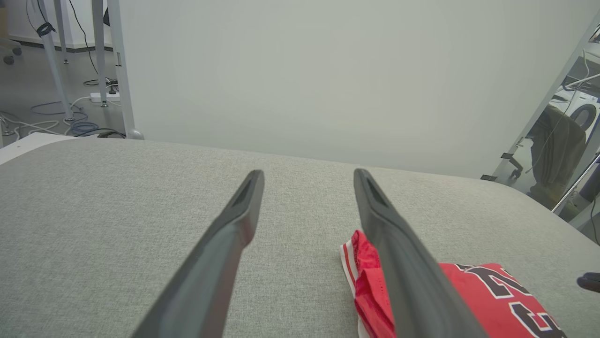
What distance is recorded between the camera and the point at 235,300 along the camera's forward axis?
202 millimetres

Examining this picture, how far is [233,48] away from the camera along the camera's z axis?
56.5 centimetres

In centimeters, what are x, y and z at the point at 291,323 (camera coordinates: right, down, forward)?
(-0.8, 14.2, 19.6)

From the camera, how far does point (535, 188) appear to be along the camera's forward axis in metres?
1.454

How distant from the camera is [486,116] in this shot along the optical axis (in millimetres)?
677

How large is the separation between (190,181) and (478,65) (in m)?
0.746

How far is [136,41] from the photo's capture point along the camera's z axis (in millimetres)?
550

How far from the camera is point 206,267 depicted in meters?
0.062

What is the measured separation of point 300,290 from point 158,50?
0.636m

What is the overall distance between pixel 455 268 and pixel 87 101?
1905 mm

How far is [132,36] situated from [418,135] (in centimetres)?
82.1

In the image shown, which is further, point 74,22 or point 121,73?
point 74,22

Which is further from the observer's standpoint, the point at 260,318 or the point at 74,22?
the point at 74,22

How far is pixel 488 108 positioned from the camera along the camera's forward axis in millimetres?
662

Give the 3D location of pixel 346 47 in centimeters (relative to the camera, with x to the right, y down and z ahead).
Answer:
(11.5, -28.1, 57.0)

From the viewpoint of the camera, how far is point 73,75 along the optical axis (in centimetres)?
171.8

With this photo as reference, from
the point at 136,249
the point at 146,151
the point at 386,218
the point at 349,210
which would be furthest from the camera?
the point at 146,151

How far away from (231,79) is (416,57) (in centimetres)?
48.1

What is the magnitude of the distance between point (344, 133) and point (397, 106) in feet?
0.544

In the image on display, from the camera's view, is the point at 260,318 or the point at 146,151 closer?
the point at 260,318

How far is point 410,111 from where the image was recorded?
2.167 ft

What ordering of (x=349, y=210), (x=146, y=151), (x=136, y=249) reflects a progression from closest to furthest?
(x=136, y=249) < (x=349, y=210) < (x=146, y=151)

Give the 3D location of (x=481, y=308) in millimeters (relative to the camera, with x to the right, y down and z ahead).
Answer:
(169, 139, 205)
